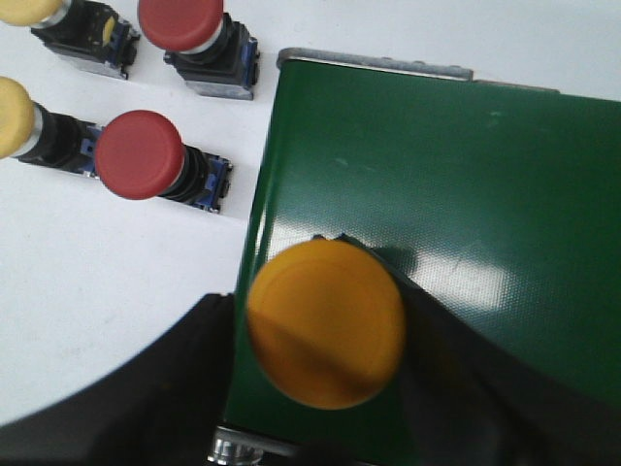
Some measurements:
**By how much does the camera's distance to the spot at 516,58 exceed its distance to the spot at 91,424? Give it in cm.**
Approximately 19.7 centimeters

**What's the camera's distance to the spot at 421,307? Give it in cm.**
Approximately 10.2 centimeters

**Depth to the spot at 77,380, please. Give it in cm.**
Approximately 27.1 centimeters

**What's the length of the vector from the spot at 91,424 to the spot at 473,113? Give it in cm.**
Approximately 16.9 centimeters

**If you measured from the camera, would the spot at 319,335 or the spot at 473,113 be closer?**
The spot at 319,335

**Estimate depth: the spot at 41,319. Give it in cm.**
Approximately 27.8 centimeters

